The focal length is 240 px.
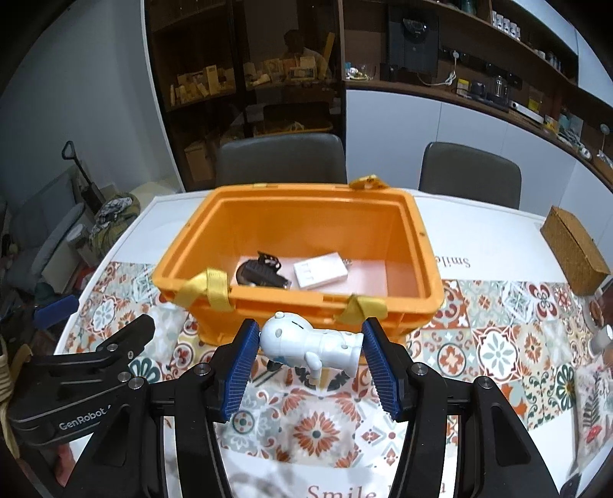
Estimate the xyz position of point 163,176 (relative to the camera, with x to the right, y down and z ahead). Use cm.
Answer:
(-105.9, -63.2, 138.5)

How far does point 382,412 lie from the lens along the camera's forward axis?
23.9 centimetres

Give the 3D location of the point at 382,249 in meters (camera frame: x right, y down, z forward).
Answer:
(0.114, -0.023, 0.363)

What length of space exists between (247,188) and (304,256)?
0.148m

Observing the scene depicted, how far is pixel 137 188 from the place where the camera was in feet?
4.497

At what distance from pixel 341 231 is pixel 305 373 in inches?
8.22

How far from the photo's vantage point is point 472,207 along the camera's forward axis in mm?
522

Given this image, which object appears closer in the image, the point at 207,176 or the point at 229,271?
the point at 229,271

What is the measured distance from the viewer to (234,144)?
0.601 metres

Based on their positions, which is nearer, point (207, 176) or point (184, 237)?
point (184, 237)

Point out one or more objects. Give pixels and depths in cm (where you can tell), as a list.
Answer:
- long wall shelf [532,56]
- dark shelf cupboard [245,88]: 76.4 cm

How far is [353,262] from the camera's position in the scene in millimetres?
388

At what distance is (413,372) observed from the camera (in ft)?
0.234

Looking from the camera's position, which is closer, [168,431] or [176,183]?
[168,431]

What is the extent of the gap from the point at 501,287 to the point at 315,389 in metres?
0.386

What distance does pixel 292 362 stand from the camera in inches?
4.14

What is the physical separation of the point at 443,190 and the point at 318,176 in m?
0.354

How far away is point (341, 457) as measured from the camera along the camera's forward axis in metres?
0.204
